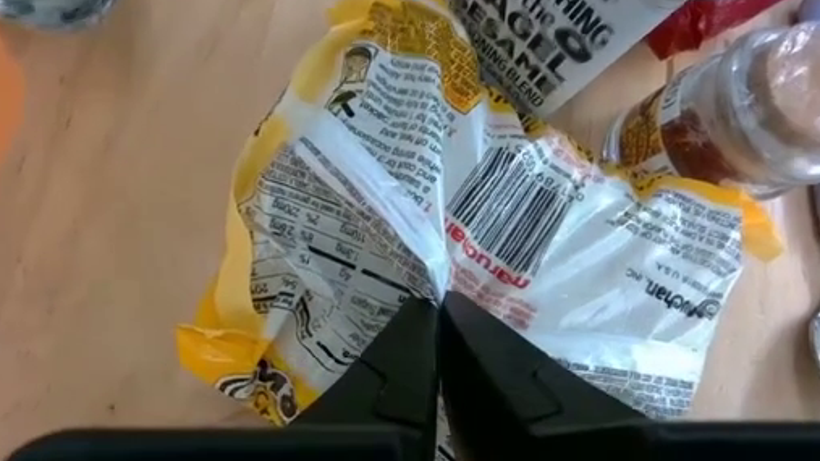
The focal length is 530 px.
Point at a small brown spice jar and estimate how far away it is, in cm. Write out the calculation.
Pixel: (764, 115)
Endpoints: (711, 58), (785, 189)
Apparent size = √((785 - 711)² + (189 - 58)²) = 150 px
Physical size ≈ 3.6 cm
Distance from the camera = focal length · physical size / apparent size = 530 · 3.6 / 150 = 12.7 cm
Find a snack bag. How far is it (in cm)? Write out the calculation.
Pixel: (416, 194)
Endpoints: (250, 142), (679, 414)
Apparent size = √((679 - 250)² + (414 - 142)²) = 508 px
Physical size ≈ 11.2 cm
Distance from the camera = focal length · physical size / apparent size = 530 · 11.2 / 508 = 11.7 cm
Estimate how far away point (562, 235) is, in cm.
11.8
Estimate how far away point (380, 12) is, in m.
0.12
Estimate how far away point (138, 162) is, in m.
0.14
